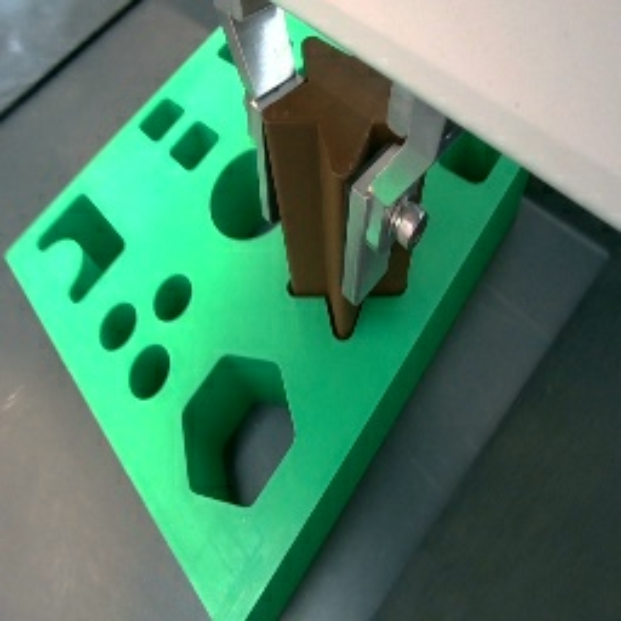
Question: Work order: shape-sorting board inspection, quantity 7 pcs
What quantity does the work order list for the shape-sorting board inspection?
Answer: The work order lists a quantity of 7 pcs.

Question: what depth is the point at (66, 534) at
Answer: Looks like 8.5 in.

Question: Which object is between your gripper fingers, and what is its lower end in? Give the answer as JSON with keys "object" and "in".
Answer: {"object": "brown star-like peg", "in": "matching cutout in the green board"}

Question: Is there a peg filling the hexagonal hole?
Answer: No, it's empty.

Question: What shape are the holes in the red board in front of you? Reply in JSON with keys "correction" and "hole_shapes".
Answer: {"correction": "The board is green, not red", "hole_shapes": ["hexagon", "round", "rectangular", "curved arch-like"]}

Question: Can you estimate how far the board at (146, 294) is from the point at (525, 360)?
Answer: I get 7.9 in.

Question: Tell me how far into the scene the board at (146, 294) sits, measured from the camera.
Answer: Looks like 7.6 in.

